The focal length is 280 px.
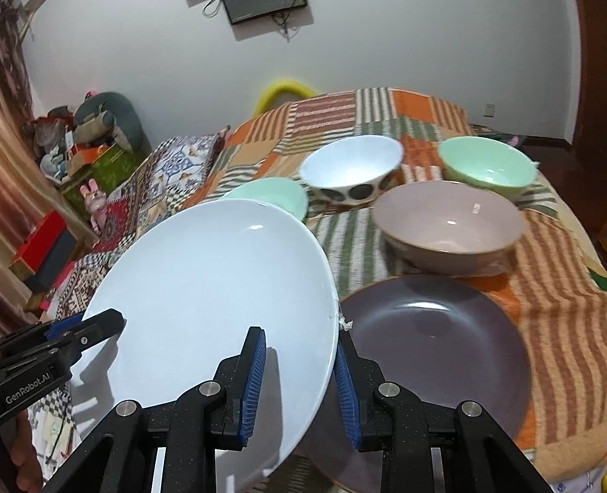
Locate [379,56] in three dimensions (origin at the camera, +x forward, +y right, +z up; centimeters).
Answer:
(121.5, 41.5, 103.9)

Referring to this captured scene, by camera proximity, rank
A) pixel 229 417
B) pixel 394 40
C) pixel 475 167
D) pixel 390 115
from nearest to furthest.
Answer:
pixel 229 417 < pixel 475 167 < pixel 390 115 < pixel 394 40

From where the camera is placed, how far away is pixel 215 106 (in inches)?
55.91

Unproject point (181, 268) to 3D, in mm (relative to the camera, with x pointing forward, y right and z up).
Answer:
(179, -84, -14)

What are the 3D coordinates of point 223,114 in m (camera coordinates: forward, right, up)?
(1.462, -0.462, 0.784)

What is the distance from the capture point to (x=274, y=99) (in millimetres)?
1392

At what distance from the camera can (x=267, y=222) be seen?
165 mm

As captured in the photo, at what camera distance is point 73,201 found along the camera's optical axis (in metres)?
1.242

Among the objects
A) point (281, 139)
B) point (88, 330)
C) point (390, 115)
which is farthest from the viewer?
point (281, 139)

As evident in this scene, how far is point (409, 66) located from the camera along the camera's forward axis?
1233 millimetres

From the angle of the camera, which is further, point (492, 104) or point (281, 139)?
point (492, 104)

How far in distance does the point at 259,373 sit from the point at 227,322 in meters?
0.061

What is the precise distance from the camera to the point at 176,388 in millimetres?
132

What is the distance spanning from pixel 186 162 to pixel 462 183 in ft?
2.416

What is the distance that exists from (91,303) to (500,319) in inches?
13.11

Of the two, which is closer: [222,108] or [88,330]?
[88,330]

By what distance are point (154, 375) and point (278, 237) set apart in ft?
0.378

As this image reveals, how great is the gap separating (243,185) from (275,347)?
0.382 metres

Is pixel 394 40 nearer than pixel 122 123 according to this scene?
Yes

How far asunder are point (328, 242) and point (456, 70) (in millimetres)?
1621

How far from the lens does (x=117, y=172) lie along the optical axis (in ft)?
4.272

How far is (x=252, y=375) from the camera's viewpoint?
0.281ft

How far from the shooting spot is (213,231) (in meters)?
0.181
